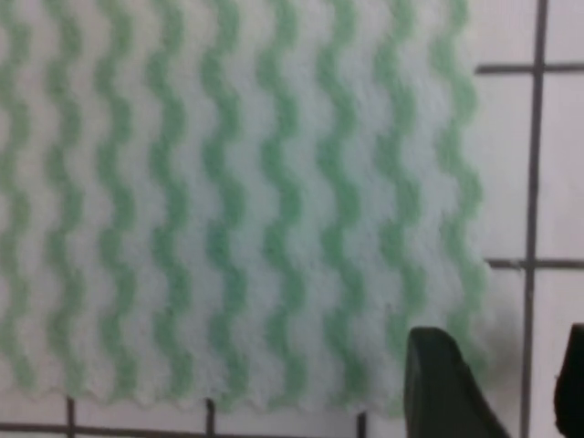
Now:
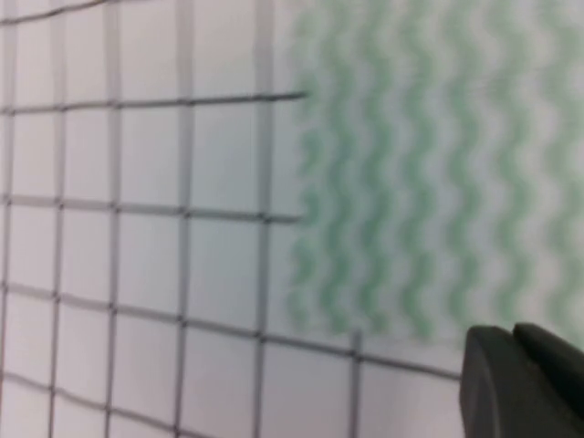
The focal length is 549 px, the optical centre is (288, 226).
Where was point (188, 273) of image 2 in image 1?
out of view
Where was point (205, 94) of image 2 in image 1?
out of view
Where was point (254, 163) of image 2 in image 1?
out of view
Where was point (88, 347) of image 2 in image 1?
out of view
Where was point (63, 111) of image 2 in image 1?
out of view
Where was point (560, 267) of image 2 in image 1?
[58, 282]
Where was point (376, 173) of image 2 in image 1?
out of view
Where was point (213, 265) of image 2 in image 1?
out of view
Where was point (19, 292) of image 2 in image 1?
out of view
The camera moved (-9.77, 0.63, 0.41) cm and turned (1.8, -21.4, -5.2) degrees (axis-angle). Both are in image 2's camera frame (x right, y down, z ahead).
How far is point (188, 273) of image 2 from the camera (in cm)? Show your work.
Match in image 1: out of view, so can't triangulate
Depth ≈ 27.8 cm
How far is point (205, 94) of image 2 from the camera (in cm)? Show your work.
Match in image 1: out of view, so can't triangulate
Depth ≈ 27.7 cm
